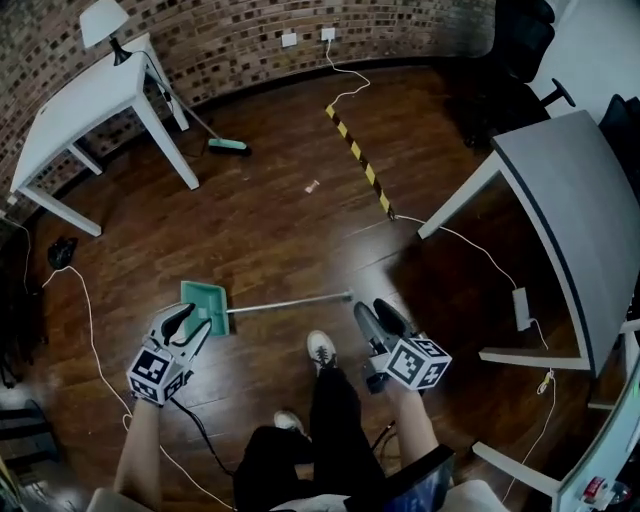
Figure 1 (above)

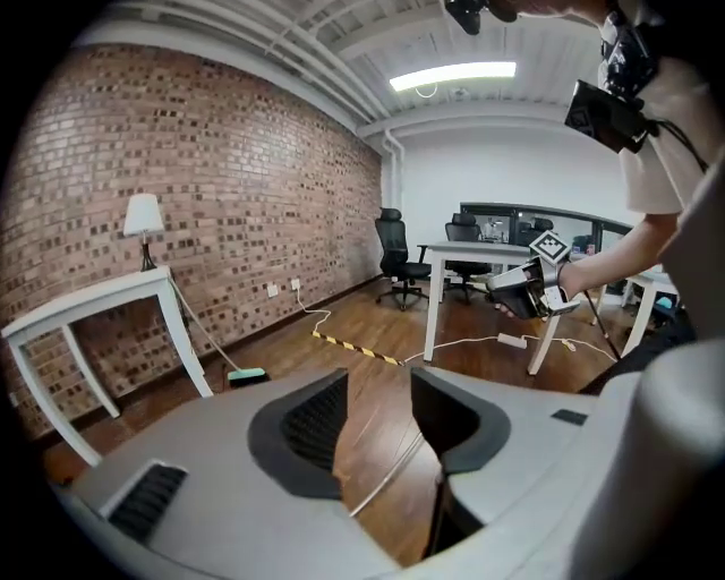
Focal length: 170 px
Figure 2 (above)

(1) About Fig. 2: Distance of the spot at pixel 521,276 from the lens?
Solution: about 22 centimetres
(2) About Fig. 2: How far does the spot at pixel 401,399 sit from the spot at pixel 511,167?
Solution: about 325 centimetres
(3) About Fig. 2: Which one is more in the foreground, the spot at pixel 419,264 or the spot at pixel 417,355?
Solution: the spot at pixel 417,355
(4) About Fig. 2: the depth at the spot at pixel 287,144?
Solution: about 120 centimetres
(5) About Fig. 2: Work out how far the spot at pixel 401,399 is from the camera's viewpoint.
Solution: about 78 centimetres
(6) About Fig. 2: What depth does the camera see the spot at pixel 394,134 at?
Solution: about 198 centimetres
